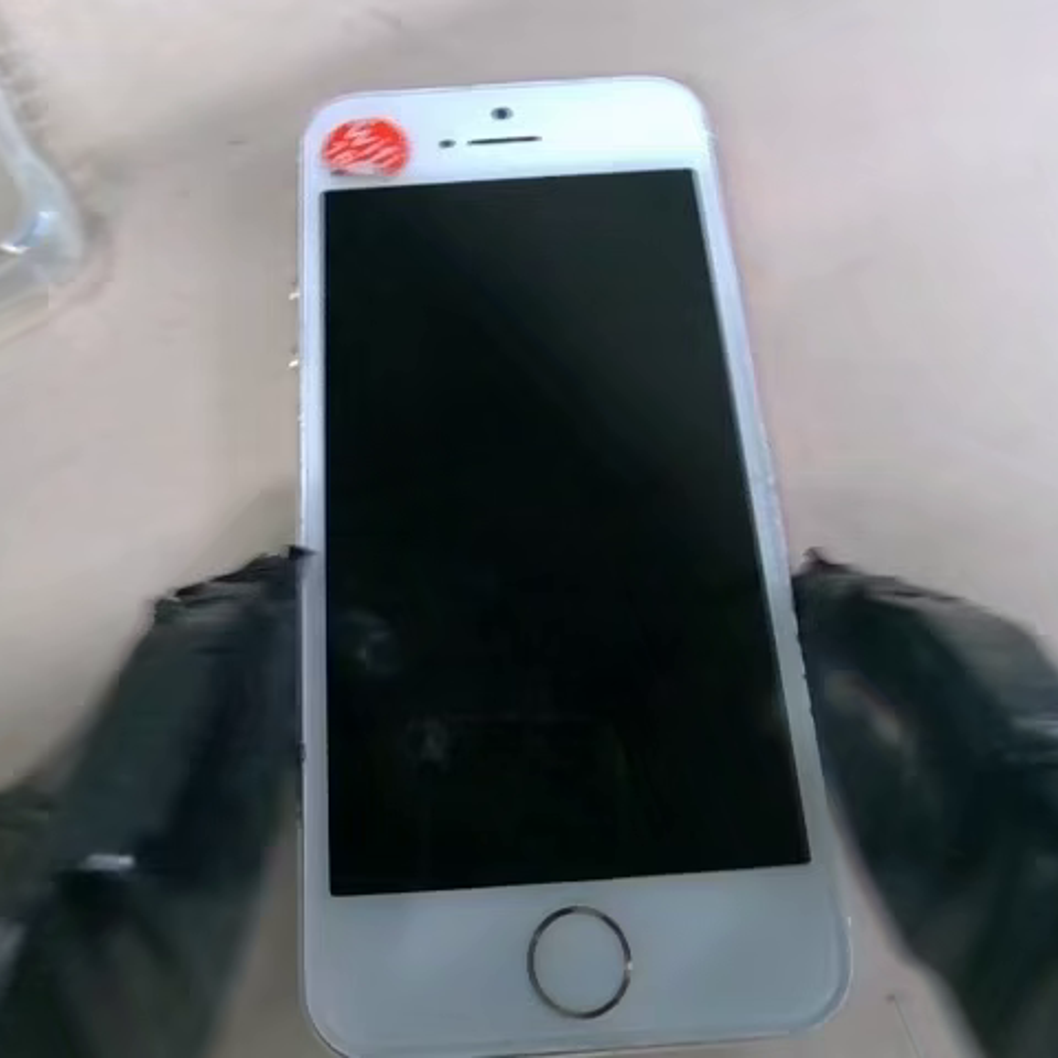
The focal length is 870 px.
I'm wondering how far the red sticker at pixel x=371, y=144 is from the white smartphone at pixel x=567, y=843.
About 0.095 meters
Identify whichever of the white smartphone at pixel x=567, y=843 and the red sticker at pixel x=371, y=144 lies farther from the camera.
The red sticker
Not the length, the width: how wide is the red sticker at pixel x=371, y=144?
About 0.012 meters
